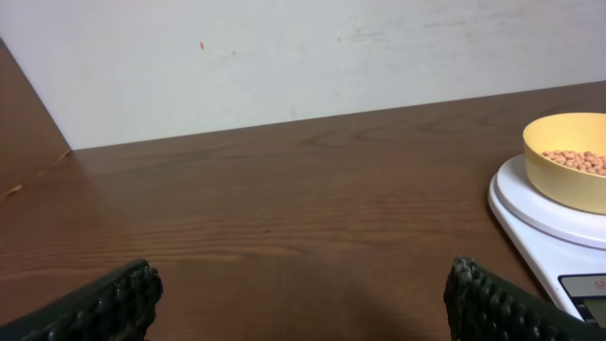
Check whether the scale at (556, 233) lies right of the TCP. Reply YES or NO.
YES
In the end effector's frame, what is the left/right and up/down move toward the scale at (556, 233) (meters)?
right 0.212 m and down 0.088 m
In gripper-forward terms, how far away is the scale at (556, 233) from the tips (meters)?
0.137 m
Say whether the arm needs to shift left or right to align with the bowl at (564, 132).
right
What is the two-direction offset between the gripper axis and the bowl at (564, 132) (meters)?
right 0.270 m and down 0.030 m
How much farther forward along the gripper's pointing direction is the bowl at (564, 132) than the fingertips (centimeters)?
23.1 cm
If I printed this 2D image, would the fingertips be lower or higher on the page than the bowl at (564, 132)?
lower
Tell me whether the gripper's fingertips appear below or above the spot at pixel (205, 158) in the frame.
below
